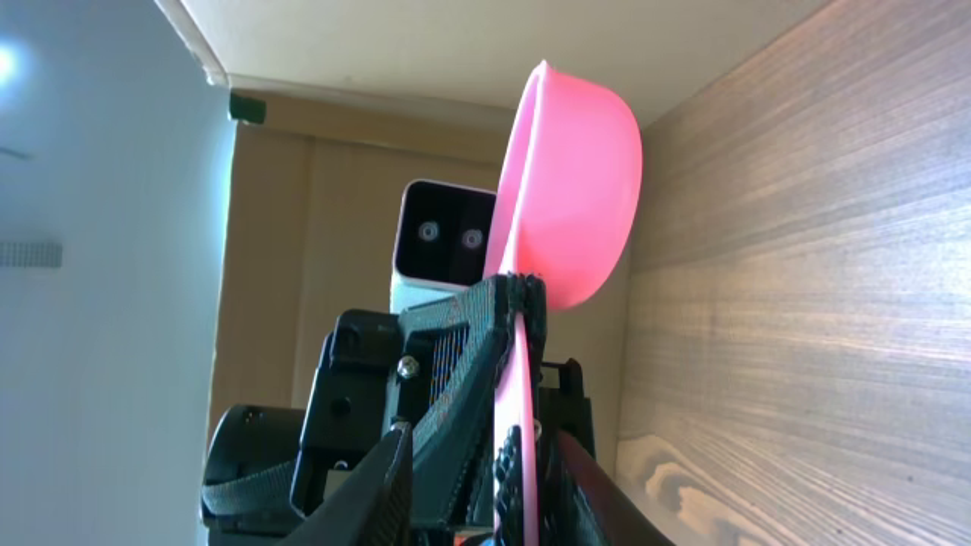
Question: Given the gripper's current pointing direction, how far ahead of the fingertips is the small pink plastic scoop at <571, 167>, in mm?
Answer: 50 mm

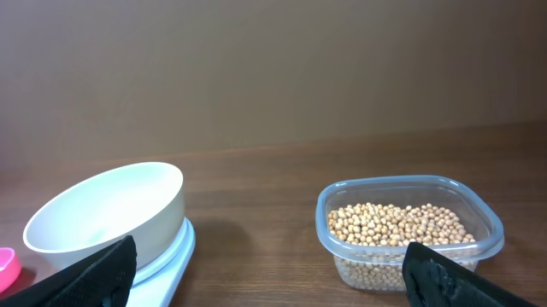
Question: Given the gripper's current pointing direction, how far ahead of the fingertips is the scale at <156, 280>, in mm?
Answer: 142 mm

